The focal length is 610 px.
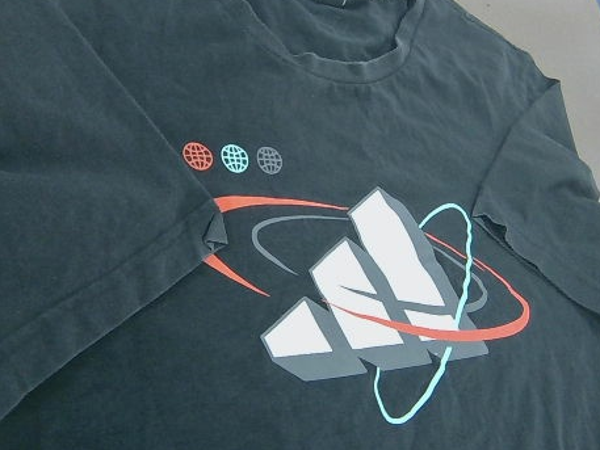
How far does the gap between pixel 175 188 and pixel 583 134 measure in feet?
1.387

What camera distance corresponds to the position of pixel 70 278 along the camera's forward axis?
0.272 meters

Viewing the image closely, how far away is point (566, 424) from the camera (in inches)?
16.81

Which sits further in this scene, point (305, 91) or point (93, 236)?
point (305, 91)

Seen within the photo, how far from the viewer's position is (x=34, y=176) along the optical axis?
282mm

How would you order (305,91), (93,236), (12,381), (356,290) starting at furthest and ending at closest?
(305,91), (356,290), (93,236), (12,381)

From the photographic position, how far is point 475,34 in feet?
1.703

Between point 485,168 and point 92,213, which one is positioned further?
point 485,168

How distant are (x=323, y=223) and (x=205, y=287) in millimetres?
89

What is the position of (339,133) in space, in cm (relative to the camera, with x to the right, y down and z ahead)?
(2.6, -6.0, 39.6)

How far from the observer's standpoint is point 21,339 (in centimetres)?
25.3

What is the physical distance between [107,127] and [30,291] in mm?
92

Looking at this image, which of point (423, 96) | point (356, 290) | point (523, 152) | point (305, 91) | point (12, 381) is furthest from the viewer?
point (523, 152)

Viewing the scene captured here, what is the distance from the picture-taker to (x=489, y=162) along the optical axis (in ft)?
1.559

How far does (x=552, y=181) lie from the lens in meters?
0.486

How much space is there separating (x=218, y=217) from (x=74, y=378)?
10.7cm

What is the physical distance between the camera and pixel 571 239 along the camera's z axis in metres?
0.487

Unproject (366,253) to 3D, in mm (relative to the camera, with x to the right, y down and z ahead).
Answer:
(41, 17, 377)

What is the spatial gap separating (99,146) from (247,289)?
0.106 meters

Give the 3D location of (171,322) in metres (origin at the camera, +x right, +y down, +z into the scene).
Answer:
(-0.062, 0.047, 0.294)

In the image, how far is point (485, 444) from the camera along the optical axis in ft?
1.252

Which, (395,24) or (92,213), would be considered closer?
(92,213)

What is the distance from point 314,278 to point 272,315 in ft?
0.121
